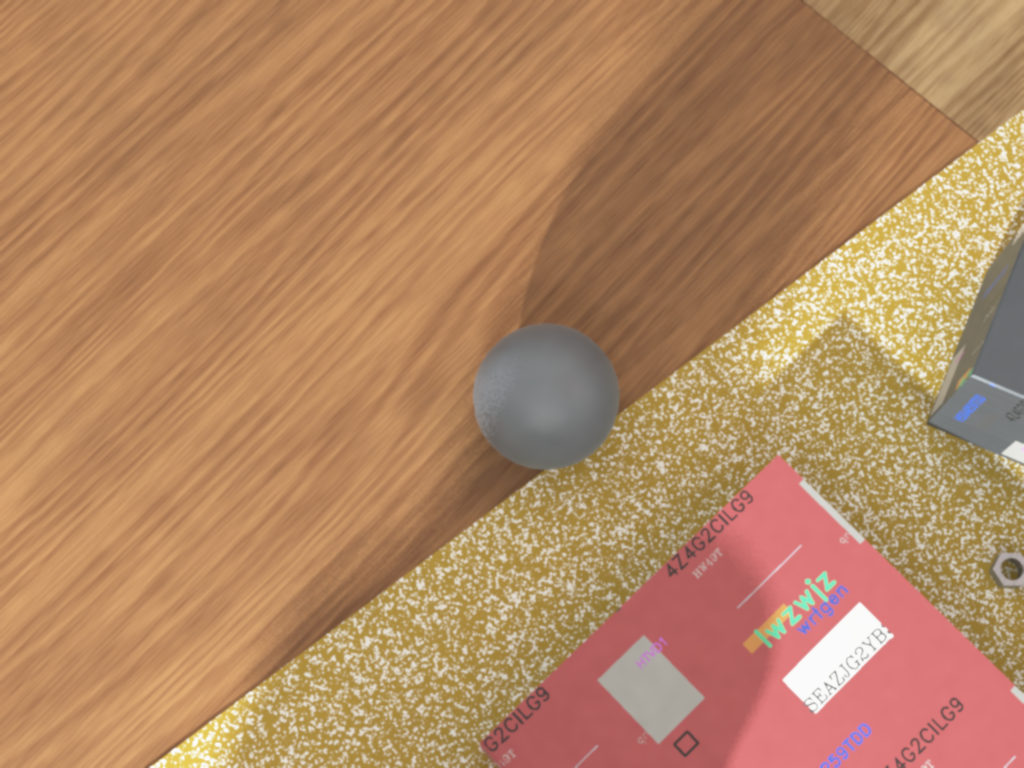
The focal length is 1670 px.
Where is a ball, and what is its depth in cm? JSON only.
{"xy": [546, 396], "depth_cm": 61.9}
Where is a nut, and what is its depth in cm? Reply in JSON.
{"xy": [998, 575], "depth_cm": 64.9}
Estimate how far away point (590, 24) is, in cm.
72.6
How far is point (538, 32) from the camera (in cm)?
72.5
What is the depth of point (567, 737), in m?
0.609
